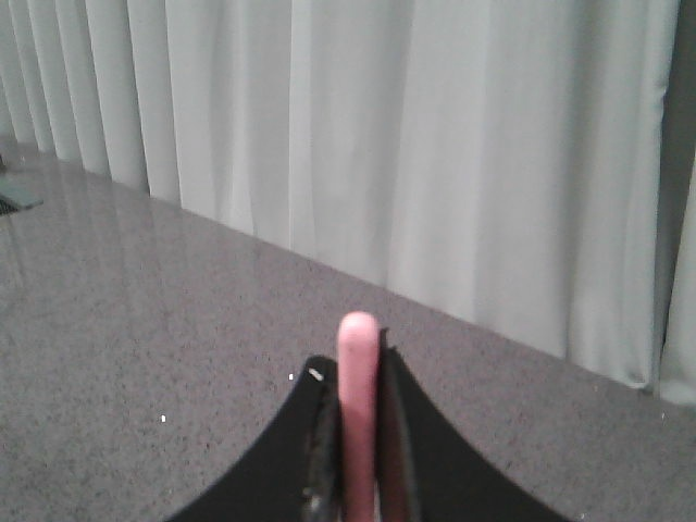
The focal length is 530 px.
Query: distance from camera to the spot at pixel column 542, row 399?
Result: Its depth is about 21.9 in.
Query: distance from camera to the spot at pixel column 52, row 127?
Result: Its depth is about 48.7 in.
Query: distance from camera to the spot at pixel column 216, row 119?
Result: Its depth is about 34.8 in.
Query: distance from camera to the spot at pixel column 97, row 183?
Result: Its depth is about 45.4 in.
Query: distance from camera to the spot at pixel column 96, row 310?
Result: Its depth is about 26.9 in.
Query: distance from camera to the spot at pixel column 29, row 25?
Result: Its depth is about 45.2 in.
